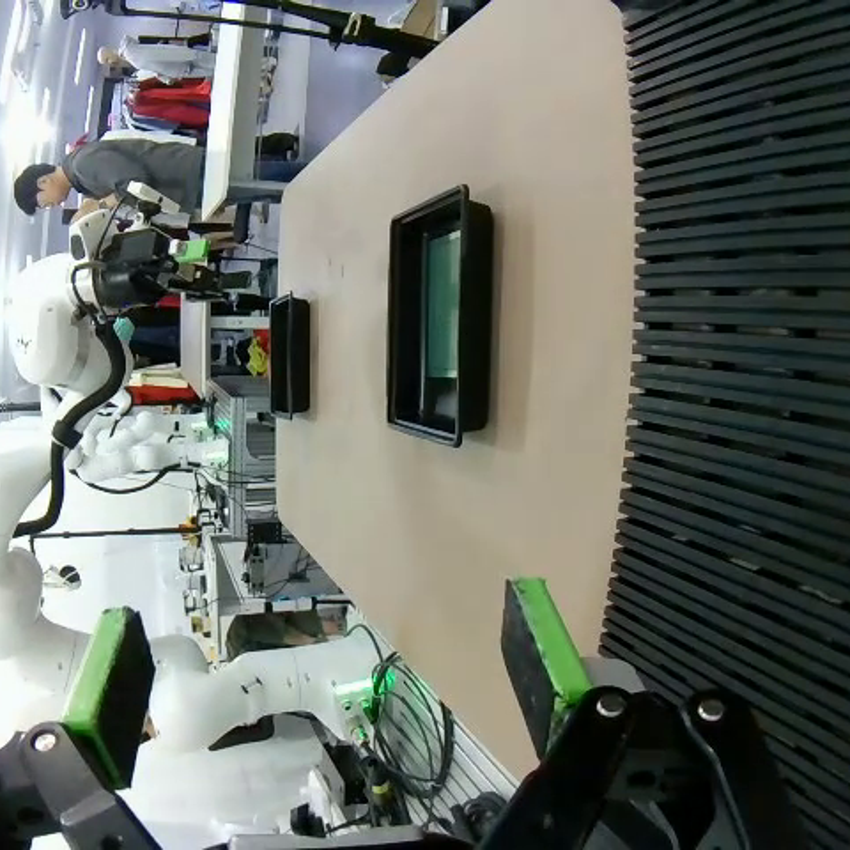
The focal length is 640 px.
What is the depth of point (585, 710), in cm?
9.2
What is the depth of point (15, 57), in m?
4.533
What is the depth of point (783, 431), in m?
0.213
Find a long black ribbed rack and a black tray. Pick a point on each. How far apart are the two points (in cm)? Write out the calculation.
Long black ribbed rack: pixel (767, 574), depth ≈ 22.1 cm
Black tray: pixel (441, 291), depth ≈ 52.7 cm
Offset across the image ≈ 20.5 cm
Depth offset = 52.7 - 22.1 = 30.6 cm
Distance = sqrt(offset across the image^2 + depth offset^2) = sqrt(20.5^2 + 30.6^2) = 36.8 cm
